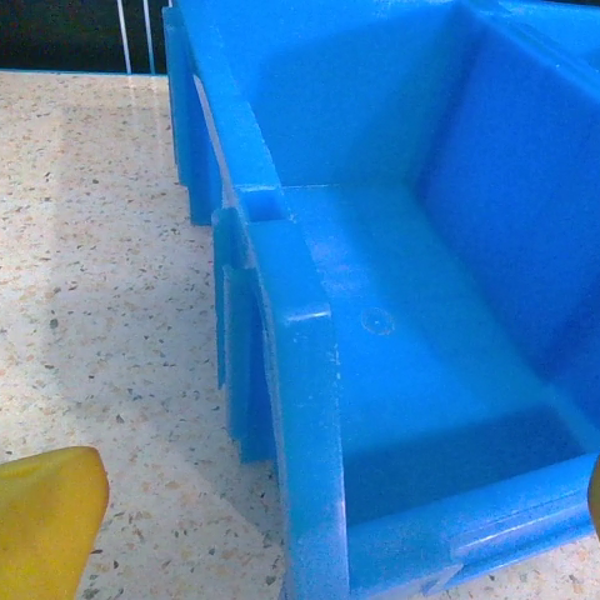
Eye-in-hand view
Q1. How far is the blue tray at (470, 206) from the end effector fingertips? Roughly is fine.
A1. ~197mm

